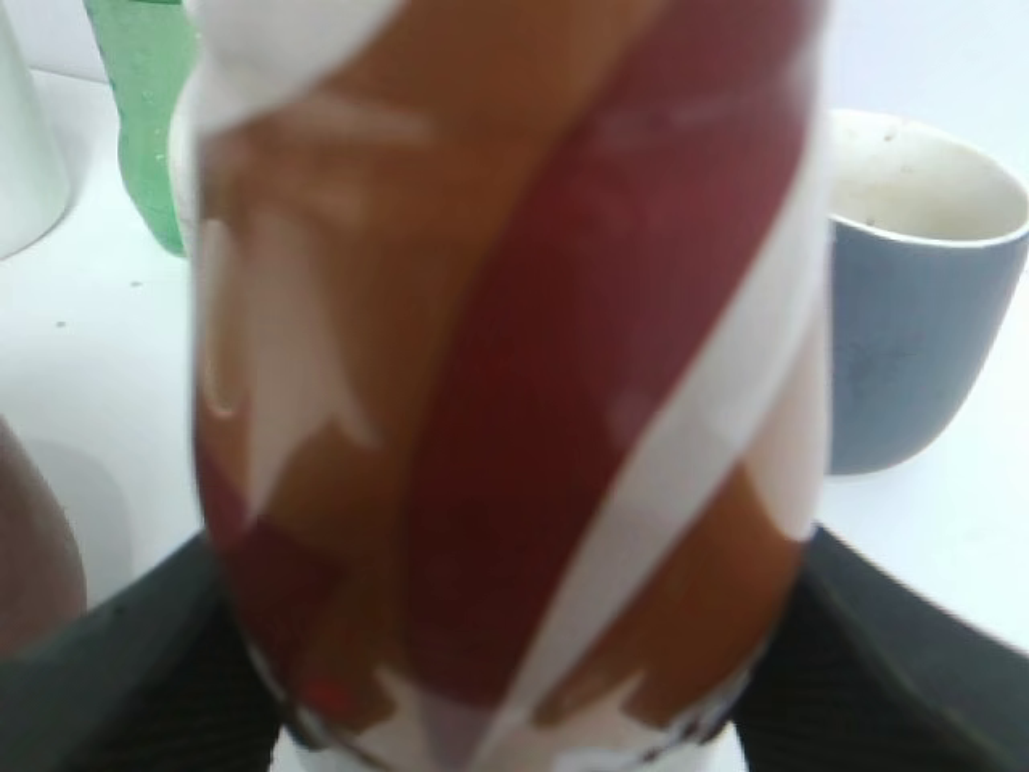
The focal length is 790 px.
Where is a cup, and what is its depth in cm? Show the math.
Position in the image: (930, 216)
Edges: (930, 127), (930, 443)
Span in the image = 443 - 127 = 316 px
Real span ≈ 9.3 cm
Depth = focal length * real span / span in the image = 790 * 9.3 / 316 = 23.3 cm
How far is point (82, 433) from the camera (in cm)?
23.0
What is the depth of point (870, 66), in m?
0.308
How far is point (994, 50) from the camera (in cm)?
29.3
